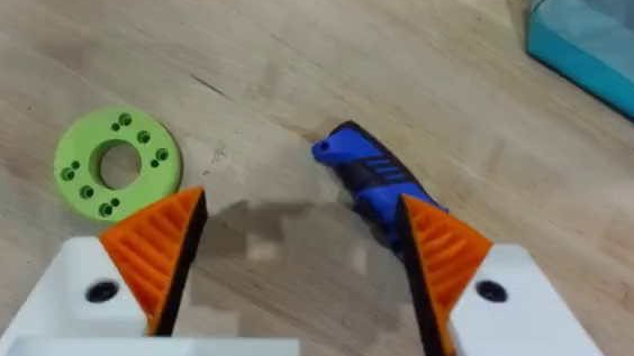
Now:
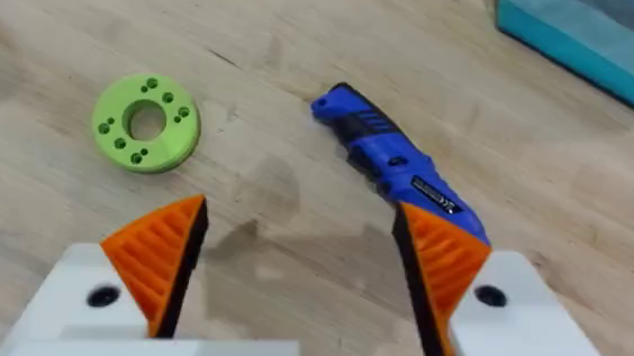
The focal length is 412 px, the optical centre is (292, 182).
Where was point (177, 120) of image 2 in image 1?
[154, 165]
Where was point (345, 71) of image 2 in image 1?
[351, 102]
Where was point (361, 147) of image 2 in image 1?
[368, 197]
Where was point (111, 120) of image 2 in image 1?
[76, 164]
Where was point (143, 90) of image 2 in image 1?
[114, 128]
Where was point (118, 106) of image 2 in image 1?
[85, 147]
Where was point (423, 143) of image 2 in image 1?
[438, 187]
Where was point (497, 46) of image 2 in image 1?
[525, 74]
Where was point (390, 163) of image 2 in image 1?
hidden
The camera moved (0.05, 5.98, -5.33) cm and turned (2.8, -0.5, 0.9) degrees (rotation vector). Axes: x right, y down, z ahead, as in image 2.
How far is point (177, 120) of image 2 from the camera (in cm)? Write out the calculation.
Match in image 1: (154, 165)
Lens distortion: small
Without the rotation = (154, 165) rotated by (-2.8, 0.5, -0.9) degrees = (158, 187)
Parallax in y = 187 - 120 = 67 px
Pixels from centre = 187 - 182 = 5 px
Depth = (focal length * move down - pixels from centre * move ahead) / parallax = (412 * 5.98 - 5 * (-5.33)) / 67 = (2463.76 - (-26.65)) / 67 = 2490.41 / 67 = 37.2 cm
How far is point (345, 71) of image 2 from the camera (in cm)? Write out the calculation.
Match in image 1: (351, 102)
Lens distortion: small
Without the rotation = (351, 102) rotated by (-2.8, 0.5, -0.9) degrees = (353, 122)
Parallax in y = 122 - 71 = 51 px
Pixels from centre = 122 - 182 = -60 px
Depth = (focal length * move down - pixels from centre * move ahead) / parallax = (412 * 5.98 - (-60) * (-5.33)) / 51 = (2463.76 - 319.8) / 51 = 2143.96 / 51 = 42.0 cm
